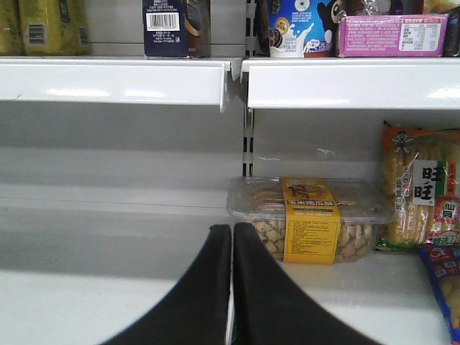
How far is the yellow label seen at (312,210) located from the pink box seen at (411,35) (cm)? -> 26.1 cm
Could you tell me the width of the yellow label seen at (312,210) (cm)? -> 7.3 cm
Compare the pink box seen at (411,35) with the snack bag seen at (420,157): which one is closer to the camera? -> The pink box
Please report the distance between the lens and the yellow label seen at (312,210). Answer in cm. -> 49.6 cm
